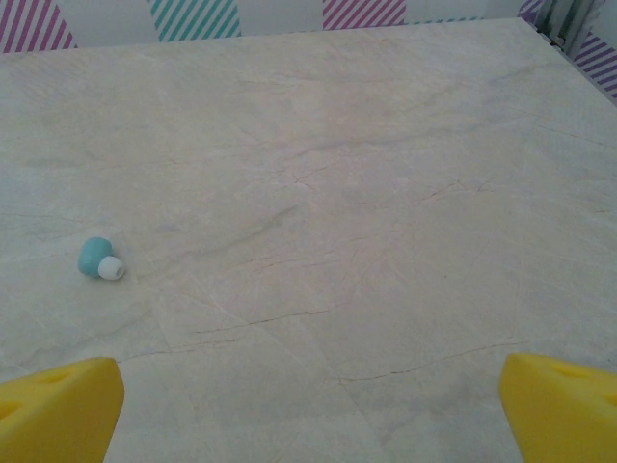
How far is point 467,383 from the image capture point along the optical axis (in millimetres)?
156

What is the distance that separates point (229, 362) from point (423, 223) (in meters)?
0.13

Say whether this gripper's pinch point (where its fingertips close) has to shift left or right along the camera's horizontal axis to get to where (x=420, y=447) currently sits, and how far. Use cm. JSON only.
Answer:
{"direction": "right", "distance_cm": 4.3}

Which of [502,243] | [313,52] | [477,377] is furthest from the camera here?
[313,52]

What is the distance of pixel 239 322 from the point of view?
17.8cm

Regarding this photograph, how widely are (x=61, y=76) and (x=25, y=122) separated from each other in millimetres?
72

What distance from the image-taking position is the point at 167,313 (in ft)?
0.60

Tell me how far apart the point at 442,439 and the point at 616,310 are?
0.11 meters

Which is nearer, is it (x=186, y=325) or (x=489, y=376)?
(x=489, y=376)

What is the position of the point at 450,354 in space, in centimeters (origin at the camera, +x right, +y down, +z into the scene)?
(6.4, 5.3, 16.4)

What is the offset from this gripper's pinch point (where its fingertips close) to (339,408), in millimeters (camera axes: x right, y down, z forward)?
(13, 35, 59)

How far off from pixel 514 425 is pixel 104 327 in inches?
6.71

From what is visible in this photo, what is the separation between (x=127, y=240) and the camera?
0.21 meters

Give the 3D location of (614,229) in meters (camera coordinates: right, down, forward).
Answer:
(0.169, -0.002, 0.204)

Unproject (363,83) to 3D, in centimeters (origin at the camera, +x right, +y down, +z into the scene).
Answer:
(5.0, -12.4, 31.2)

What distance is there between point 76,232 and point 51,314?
0.05m

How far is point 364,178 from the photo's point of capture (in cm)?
23.8

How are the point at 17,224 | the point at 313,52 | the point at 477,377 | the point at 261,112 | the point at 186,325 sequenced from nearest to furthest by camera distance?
1. the point at 477,377
2. the point at 186,325
3. the point at 17,224
4. the point at 261,112
5. the point at 313,52

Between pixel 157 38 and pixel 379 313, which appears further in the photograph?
pixel 157 38

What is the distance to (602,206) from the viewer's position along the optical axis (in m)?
0.21

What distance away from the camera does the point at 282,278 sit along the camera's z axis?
7.58 inches

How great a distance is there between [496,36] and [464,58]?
0.06m

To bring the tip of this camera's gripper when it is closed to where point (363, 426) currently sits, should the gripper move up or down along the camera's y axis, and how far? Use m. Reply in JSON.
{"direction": "down", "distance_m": 0.041}

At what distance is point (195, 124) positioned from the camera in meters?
0.28

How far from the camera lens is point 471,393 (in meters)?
0.15

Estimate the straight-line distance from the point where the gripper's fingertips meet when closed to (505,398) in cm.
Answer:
4.8
